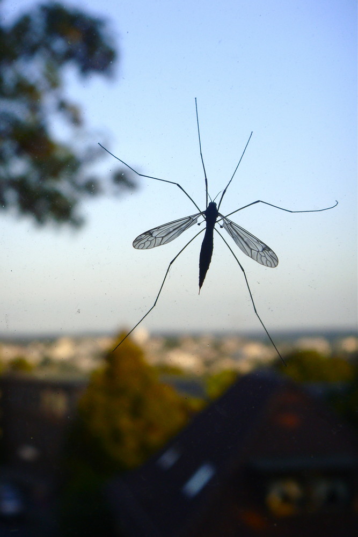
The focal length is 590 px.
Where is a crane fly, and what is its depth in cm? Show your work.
Pixel: (208, 240)
Edges: (101, 145), (277, 259)
Apparent size = √((277 - 101)² + (259 - 145)²) = 210 px
Physical size ≈ 4.6 cm
Depth = focal length × physical size / apparent size = 590 × 4.6 / 210 = 12.9 cm
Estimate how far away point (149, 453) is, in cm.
12.2
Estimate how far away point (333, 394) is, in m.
0.12
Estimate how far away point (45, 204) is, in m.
0.13
